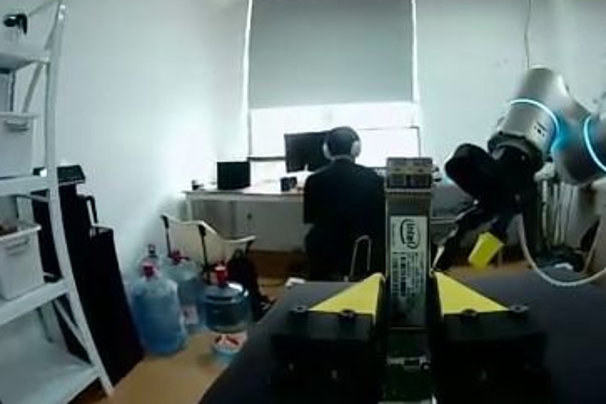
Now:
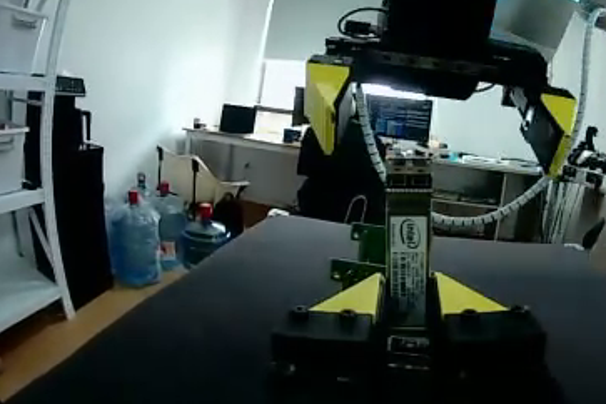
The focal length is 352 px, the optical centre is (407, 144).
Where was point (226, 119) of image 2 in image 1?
[222, 176]
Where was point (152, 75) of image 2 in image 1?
[145, 146]
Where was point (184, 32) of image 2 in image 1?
[168, 98]
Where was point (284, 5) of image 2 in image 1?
[260, 54]
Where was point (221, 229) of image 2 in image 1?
[238, 289]
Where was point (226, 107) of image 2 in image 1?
[220, 165]
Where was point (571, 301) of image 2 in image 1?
[560, 326]
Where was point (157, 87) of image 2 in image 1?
[151, 156]
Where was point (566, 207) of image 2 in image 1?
[563, 208]
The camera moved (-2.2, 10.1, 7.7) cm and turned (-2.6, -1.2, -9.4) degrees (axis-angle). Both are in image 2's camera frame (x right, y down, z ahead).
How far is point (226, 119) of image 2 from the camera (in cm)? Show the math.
Same point in image 1: (222, 176)
Lens distortion: too large to triangulate
Depth ~ 255.8 cm
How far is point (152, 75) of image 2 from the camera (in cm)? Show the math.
Same point in image 1: (145, 146)
Lens distortion: too large to triangulate
Depth ~ 197.0 cm
